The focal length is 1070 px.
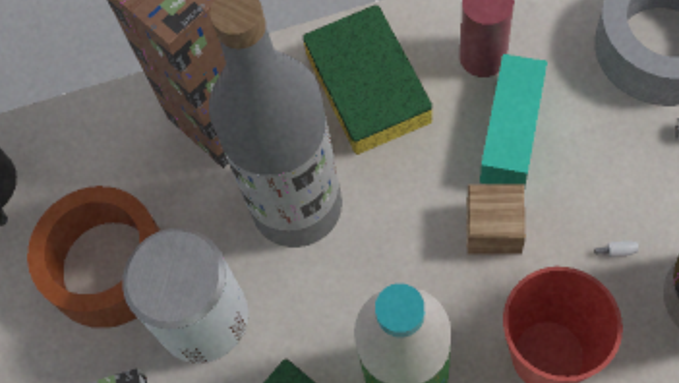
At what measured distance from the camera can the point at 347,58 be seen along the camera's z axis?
0.89 m

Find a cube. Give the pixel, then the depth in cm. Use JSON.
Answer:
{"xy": [496, 219], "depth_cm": 81.8}

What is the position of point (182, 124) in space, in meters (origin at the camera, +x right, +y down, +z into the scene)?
(-0.131, -0.056, 0.888)

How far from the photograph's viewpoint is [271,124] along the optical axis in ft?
2.23

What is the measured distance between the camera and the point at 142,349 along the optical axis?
2.775 feet

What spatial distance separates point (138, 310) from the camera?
74.3 cm

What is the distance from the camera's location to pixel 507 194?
2.706ft

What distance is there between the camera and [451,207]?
870 mm

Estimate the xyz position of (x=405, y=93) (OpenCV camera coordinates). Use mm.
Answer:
(54, -81, 876)

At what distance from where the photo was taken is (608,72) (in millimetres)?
896

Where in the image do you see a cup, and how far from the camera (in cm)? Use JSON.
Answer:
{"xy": [561, 327], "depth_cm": 82.2}

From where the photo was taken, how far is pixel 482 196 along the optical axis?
826 mm
